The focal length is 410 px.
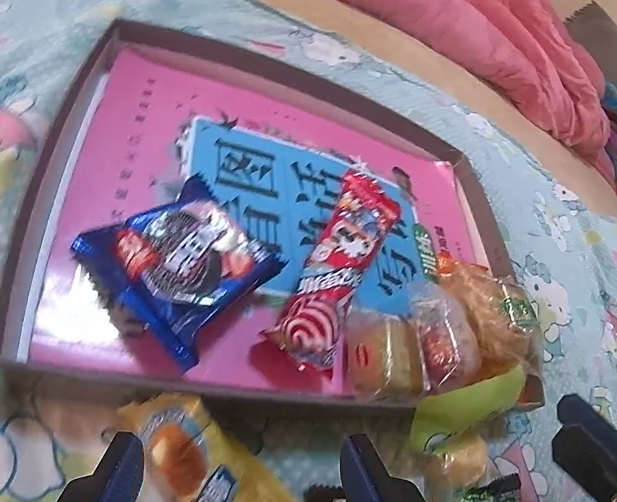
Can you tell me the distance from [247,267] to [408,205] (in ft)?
0.576

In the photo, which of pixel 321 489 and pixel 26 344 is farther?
pixel 321 489

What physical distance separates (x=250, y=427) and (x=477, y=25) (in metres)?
0.815

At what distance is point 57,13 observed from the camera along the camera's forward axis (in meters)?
0.237

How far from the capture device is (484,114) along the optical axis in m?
0.556

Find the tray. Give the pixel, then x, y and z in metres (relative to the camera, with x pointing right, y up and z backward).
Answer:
(41,199), at (-0.107, 0.026, -0.142)

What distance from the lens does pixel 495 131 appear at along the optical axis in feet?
1.764

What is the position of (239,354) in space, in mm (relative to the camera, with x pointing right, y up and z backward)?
(-29, -43, -167)

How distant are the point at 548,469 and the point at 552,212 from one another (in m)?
0.375

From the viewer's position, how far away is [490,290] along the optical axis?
0.223 metres

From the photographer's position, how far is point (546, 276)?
380mm

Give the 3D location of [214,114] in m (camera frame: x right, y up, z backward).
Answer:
(-0.055, 0.088, -0.245)

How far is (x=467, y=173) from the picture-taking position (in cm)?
34.5

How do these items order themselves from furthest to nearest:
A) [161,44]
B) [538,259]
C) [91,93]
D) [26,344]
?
[538,259] → [161,44] → [91,93] → [26,344]

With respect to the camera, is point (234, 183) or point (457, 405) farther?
point (234, 183)

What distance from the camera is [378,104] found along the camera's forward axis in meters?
0.307

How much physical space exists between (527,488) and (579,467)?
0.414 ft

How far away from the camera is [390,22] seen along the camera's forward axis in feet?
1.960
